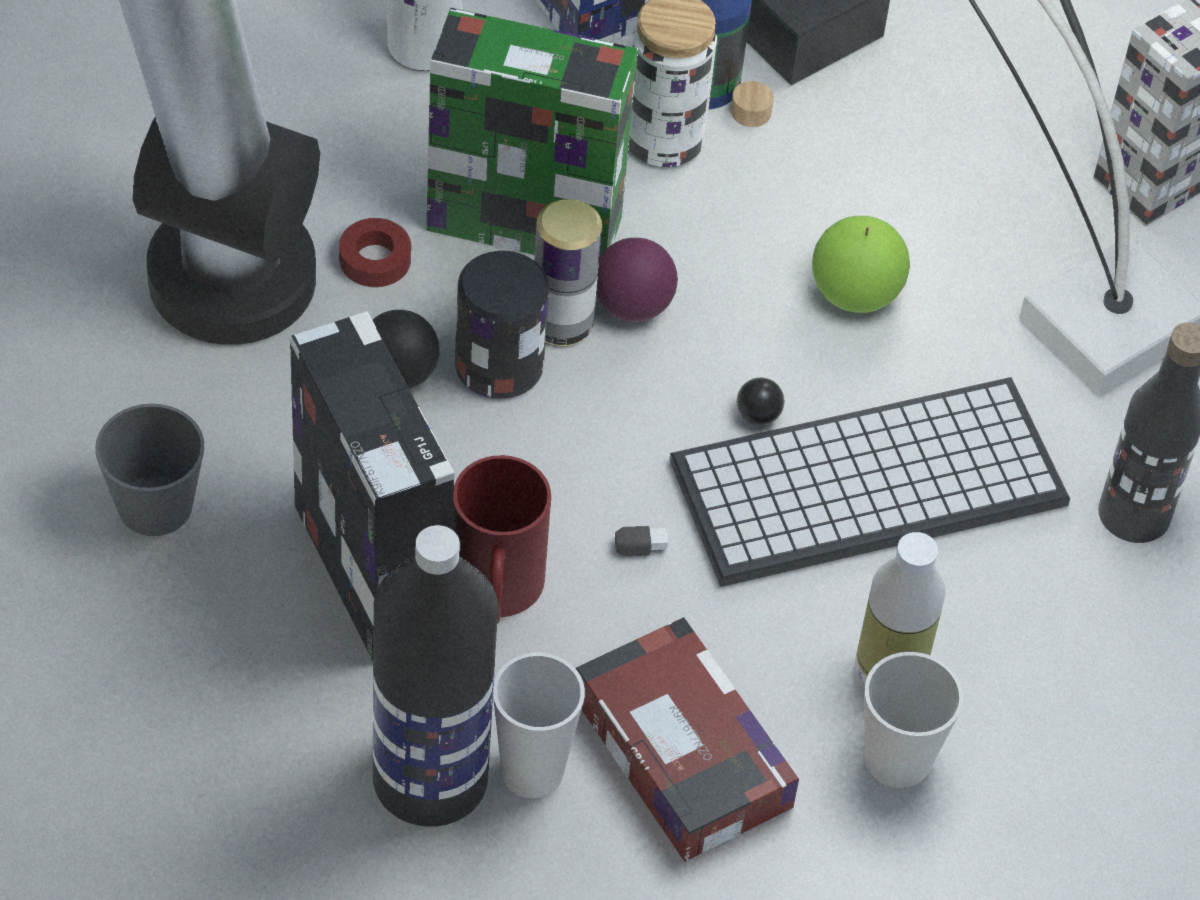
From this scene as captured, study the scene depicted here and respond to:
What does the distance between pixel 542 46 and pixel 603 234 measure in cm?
18.5

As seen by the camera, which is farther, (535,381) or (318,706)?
(535,381)

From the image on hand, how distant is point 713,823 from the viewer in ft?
8.14

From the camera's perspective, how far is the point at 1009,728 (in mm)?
2593

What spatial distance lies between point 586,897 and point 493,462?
0.35 metres

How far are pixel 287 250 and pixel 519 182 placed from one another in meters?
0.20

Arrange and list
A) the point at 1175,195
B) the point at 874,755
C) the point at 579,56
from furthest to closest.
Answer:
the point at 1175,195
the point at 579,56
the point at 874,755

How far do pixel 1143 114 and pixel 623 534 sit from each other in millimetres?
590

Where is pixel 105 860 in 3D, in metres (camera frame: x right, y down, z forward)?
(-0.368, 0.305, 2.479)

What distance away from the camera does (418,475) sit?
243.1 centimetres

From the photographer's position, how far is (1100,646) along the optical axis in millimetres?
2644

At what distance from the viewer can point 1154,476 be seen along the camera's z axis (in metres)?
2.63

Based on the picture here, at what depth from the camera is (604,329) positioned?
2805mm

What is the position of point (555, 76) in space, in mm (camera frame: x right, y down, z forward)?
(-36, -301, 2683)

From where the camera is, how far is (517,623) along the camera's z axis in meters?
2.62

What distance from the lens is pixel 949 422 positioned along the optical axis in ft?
9.01

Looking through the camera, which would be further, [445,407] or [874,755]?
[445,407]
